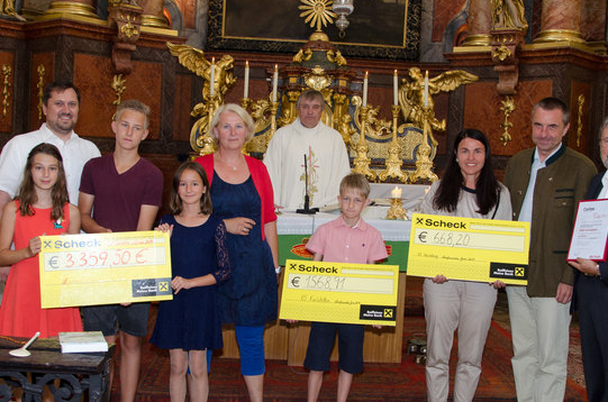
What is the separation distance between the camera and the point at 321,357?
4.19m

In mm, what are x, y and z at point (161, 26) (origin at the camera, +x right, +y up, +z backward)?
(-1745, 2137, -9039)

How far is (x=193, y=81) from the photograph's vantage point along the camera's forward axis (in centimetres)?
998

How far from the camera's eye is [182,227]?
386cm

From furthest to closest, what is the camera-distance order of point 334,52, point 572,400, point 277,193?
point 334,52 → point 277,193 → point 572,400

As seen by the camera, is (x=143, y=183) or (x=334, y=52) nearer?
(x=143, y=183)

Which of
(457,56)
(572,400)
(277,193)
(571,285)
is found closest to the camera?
(571,285)

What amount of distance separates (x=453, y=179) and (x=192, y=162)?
145cm

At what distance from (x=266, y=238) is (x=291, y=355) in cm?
135

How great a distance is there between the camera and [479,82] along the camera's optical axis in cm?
916

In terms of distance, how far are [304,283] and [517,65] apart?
223 inches

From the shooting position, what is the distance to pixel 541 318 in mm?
4023

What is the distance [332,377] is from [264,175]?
168 cm

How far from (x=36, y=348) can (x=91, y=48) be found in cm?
583

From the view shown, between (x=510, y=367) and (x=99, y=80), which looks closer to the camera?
(x=510, y=367)

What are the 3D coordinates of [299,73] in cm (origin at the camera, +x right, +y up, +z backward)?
(-5, 135, -781)

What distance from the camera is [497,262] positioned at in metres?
3.99

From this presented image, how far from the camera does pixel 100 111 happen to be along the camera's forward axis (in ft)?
27.5

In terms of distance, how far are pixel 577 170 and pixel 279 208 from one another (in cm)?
239

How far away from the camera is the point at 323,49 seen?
7.88 metres

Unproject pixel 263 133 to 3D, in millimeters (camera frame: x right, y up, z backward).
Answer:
(-432, 727, -7874)

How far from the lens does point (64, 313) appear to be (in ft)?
12.4
